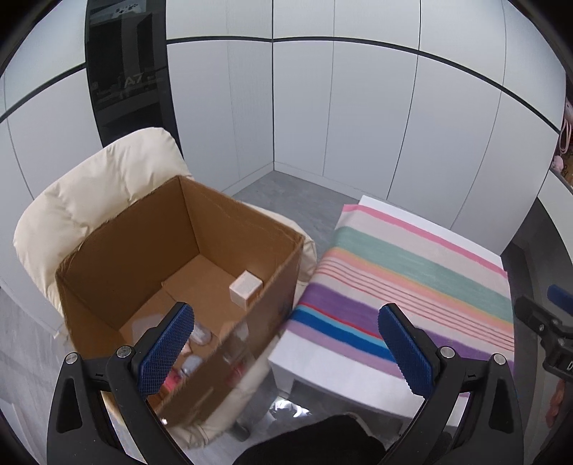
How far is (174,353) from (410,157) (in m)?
1.31

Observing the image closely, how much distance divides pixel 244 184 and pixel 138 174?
3.536 feet

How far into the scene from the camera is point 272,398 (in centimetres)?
61.3

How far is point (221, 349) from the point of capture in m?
0.18

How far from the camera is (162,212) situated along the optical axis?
14.33 inches

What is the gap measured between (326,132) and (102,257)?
1330 millimetres

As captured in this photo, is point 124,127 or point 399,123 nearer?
point 124,127

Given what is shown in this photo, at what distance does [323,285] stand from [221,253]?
216mm

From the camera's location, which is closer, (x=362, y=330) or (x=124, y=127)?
(x=362, y=330)

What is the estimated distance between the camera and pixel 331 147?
1.29 metres

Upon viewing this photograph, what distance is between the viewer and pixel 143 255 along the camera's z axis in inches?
14.18

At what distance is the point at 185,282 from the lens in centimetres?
44.4

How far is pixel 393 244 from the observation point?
1.623 ft

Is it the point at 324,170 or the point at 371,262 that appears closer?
the point at 371,262

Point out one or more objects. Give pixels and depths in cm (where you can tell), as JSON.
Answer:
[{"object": "cream padded chair", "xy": [90, 190]}, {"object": "dark glass strip", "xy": [125, 72]}, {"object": "dark trouser leg", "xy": [315, 444]}, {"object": "small white carton", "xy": [245, 286], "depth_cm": 39.6}, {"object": "open cardboard box", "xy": [150, 250], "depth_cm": 37.3}, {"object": "striped cloth", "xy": [412, 279], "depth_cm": 41.9}]

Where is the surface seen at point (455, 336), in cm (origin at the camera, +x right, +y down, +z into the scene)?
(34.5, 19.2, 31.3)

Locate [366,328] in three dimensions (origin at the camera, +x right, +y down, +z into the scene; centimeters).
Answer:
(14.5, 15.4, 34.9)

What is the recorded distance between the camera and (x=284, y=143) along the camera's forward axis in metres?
1.48
